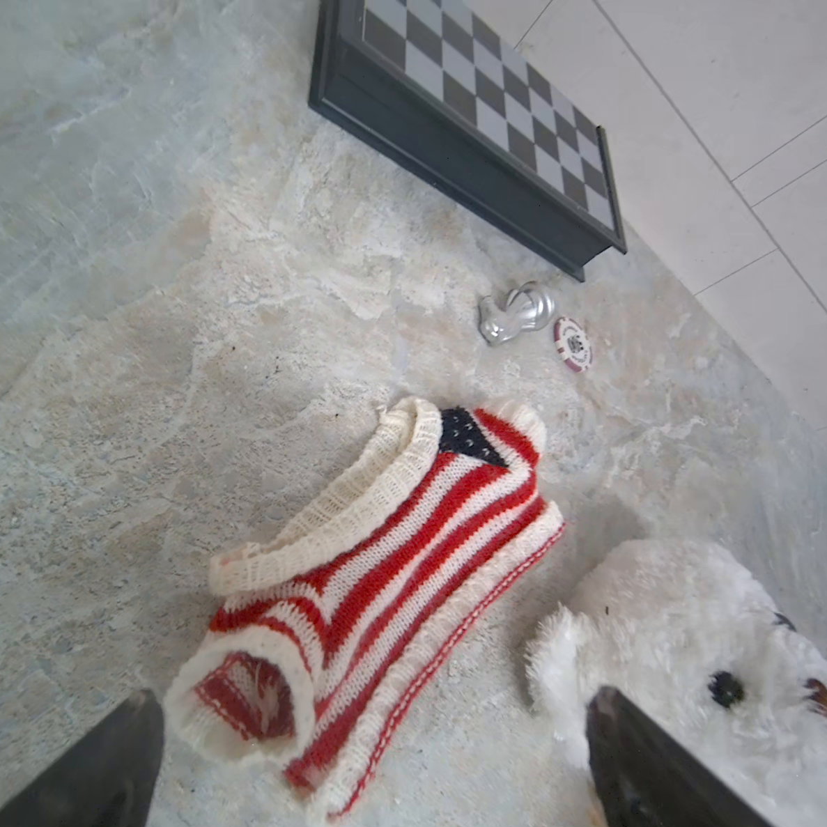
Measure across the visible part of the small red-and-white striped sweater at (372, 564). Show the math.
True size ≈ 18.1 cm
Opposite edges: (224, 759), (493, 407)
Size in pixels = √((493 − 224)² + (759 − 407)²) = 443 px
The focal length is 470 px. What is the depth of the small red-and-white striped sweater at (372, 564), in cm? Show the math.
Depth = focal length × true size / size in pixels = 470 × 18.1 / 443 = 19.2 cm
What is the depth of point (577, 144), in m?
0.362
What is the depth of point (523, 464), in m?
0.227
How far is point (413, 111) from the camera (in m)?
0.272
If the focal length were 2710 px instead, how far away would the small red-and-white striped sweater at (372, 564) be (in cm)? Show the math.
Depth = focal length × true size / size in pixels = 2710 × 18.1 / 443 = 110.7 cm
